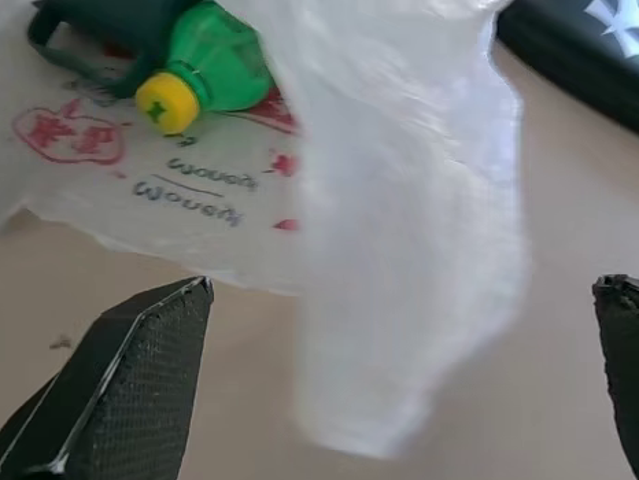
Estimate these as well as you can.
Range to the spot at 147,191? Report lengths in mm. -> Somewhere near 290 millimetres.
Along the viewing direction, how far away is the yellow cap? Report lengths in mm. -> It's 268 millimetres away.
